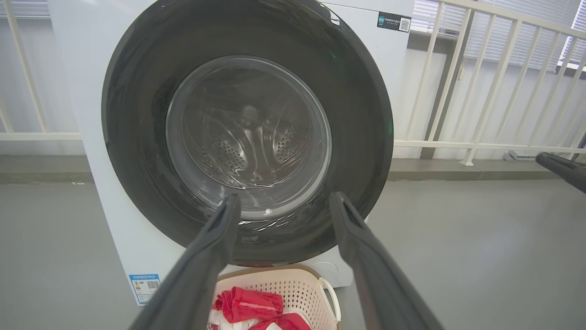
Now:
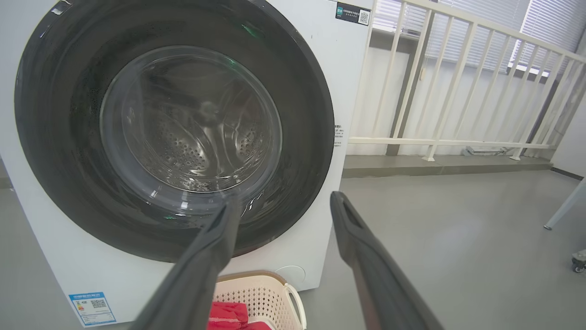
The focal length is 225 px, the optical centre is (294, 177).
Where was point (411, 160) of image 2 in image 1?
[448, 164]
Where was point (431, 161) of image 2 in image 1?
[469, 166]
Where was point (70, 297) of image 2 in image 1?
[130, 277]
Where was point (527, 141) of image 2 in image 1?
[579, 146]
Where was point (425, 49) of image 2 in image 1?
[464, 49]
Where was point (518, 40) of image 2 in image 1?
[569, 37]
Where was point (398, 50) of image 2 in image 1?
[435, 51]
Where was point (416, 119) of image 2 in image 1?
[454, 122]
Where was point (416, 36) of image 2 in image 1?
[454, 36]
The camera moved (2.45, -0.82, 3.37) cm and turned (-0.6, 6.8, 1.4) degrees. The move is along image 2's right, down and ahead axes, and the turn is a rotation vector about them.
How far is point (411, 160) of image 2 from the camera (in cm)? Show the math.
In image 1: (448, 164)
Lens distortion: small
Corrected for the turn = (448, 164) rotated by (0.6, -6.8, -1.4) degrees = (411, 159)
Disparity in y = 159 − 160 = -1 px, too small to triangulate
Depth by eye ≈ 176.5 cm
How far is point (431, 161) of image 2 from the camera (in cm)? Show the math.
In image 1: (469, 166)
Lens distortion: small
Corrected for the turn = (469, 166) rotated by (0.6, -6.8, -1.4) degrees = (429, 161)
Disparity in x = 429 − 431 = -2 px, too small to triangulate
Depth by eye ≈ 180.4 cm
